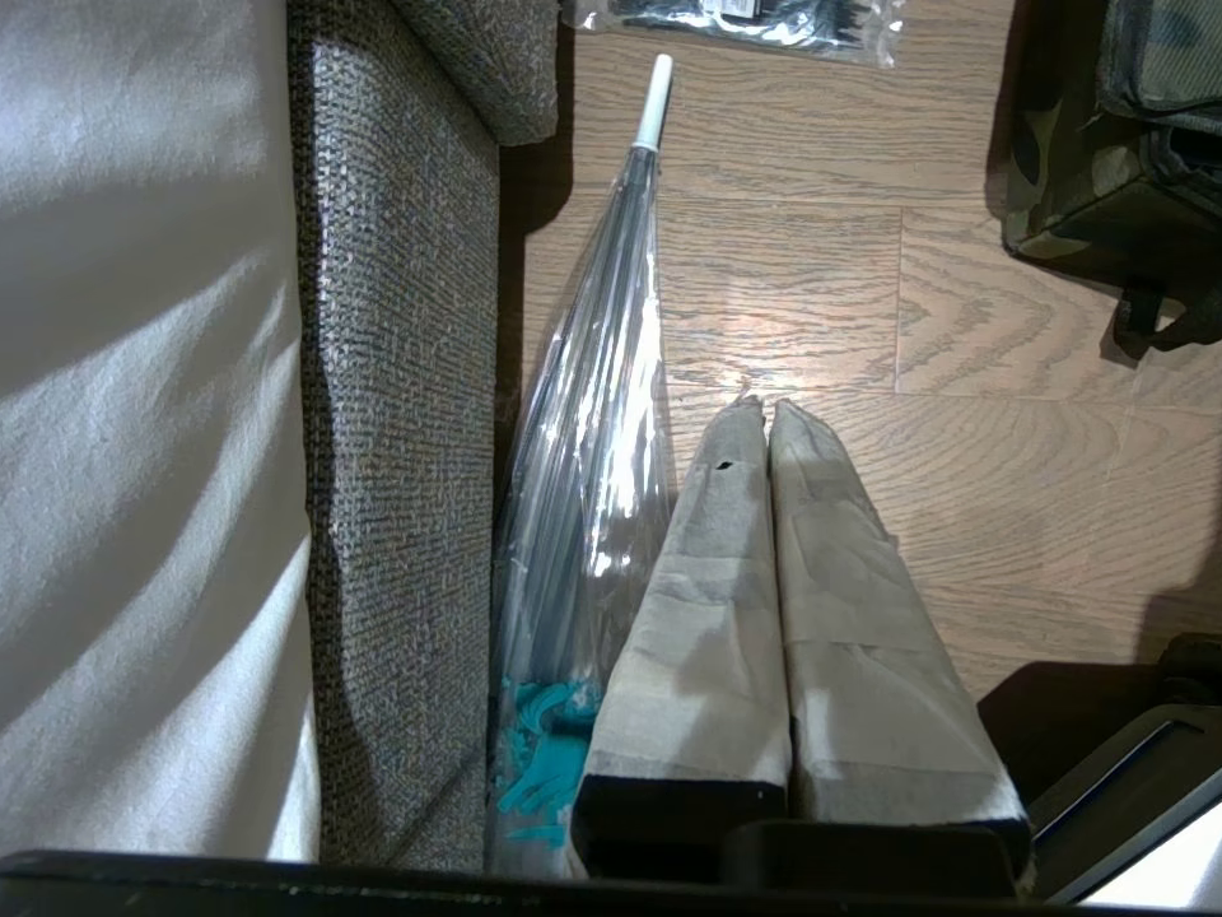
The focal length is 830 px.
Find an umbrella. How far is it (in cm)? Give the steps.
Location: (586, 504)
Endpoints: (515, 451), (666, 480)
Size in the image = sqrt((666 - 515)^2 + (480 - 451)^2) = 154 px
Real size: about 10.2 cm
Distance from the camera = focal length * real size / size in the image = 830 * 10.2 / 154 = 55.0 cm
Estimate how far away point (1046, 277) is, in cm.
57.8
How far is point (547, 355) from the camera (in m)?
0.56
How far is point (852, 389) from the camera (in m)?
0.58
